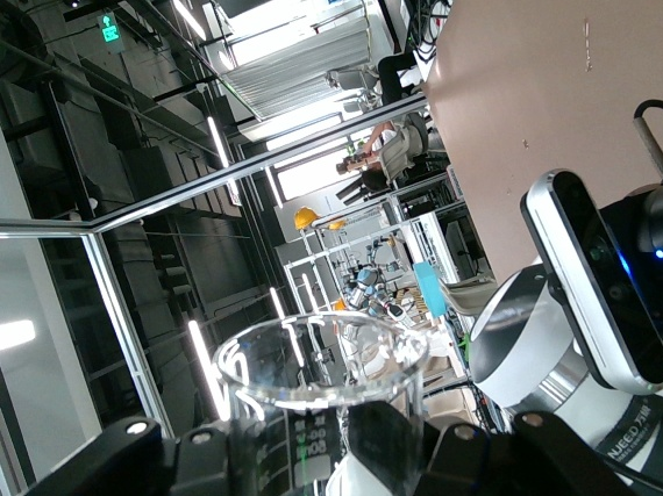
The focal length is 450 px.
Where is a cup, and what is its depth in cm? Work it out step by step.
Pixel: (347, 448)
Endpoints: (230, 407), (421, 407)
Size in pixels = 421 - 230 = 191 px
Actual size: about 4.5 cm
Depth = focal length * actual size / size in pixels = 450 * 4.5 / 191 = 10.6 cm
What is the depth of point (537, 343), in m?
0.314
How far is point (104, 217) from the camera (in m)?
1.527
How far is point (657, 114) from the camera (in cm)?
43.7
